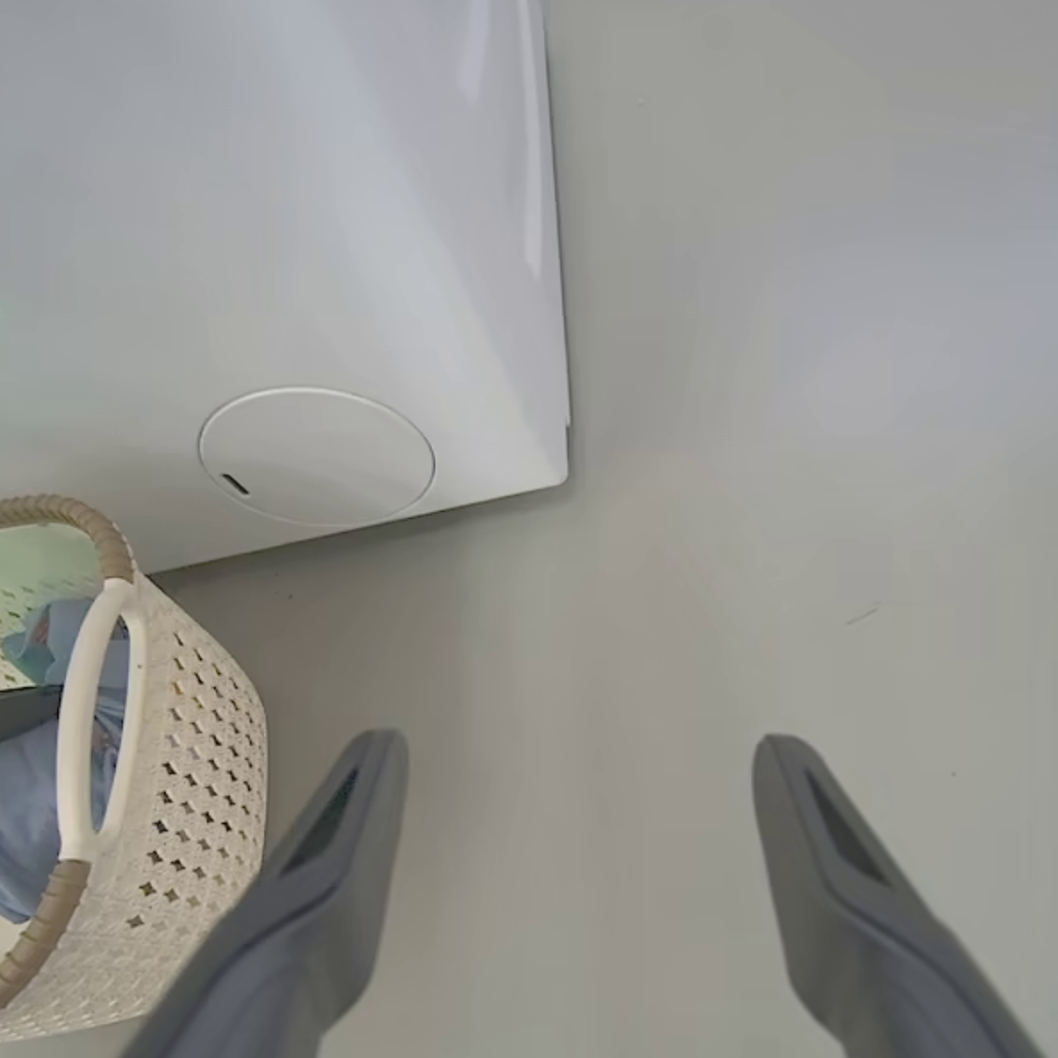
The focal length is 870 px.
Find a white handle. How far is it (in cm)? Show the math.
Pixel: (118, 600)
Edges: (83, 858), (118, 578)
Span in pixels = sqrt((118 - 83)**2 + (858 - 578)**2) = 282 px
Real span ~ 10.3 cm
Distance from the camera = focal length * real span / span in pixels = 870 * 10.3 / 282 = 31.8 cm
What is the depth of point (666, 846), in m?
0.371
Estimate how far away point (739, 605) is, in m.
0.406
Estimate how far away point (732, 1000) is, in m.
0.340
